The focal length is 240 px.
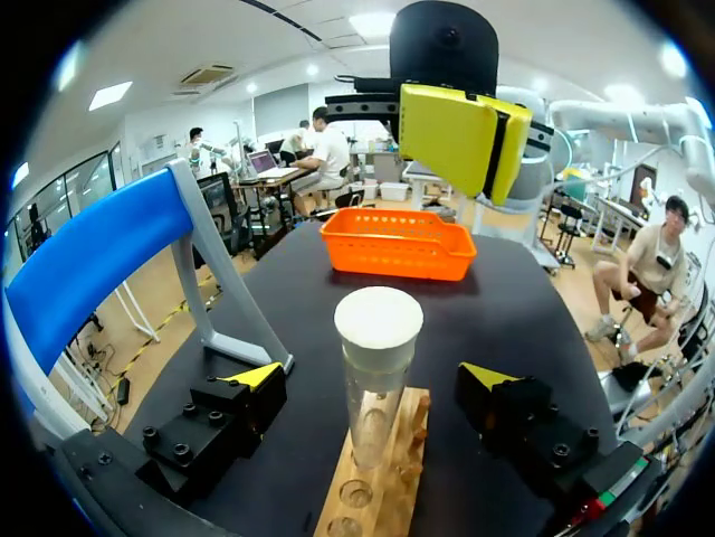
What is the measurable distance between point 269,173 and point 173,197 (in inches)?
79.27

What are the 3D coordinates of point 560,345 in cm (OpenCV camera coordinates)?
(31.9, 10.9, 29.0)

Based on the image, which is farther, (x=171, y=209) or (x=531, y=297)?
(x=531, y=297)

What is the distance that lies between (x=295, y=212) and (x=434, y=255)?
97.23 inches

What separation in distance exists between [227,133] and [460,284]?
614.4 cm

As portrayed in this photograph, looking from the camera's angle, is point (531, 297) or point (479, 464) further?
point (531, 297)

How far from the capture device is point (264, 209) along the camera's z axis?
2349 millimetres

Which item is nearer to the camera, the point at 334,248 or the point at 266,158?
the point at 334,248

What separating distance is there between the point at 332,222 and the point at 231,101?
20.557ft

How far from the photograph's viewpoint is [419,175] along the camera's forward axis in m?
1.540

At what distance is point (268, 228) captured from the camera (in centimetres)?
237.0

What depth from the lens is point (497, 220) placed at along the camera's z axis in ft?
9.403

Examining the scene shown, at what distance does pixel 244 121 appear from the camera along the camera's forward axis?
4.462 m

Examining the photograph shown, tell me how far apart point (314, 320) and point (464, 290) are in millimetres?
273

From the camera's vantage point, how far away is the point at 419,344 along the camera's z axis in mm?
322

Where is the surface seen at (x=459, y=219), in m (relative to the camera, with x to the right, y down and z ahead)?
(1.083, -0.713, 2.625)

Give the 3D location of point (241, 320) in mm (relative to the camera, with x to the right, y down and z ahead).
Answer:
(-216, 70, 360)

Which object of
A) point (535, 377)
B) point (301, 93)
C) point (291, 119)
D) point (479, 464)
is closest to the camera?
point (479, 464)

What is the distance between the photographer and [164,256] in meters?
2.379

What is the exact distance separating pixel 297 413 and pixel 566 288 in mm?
2355

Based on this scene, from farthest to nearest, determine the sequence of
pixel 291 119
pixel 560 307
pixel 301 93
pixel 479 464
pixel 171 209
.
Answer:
1. pixel 291 119
2. pixel 301 93
3. pixel 560 307
4. pixel 479 464
5. pixel 171 209

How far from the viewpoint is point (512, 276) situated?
1.494ft

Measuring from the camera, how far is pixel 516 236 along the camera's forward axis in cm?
221.1
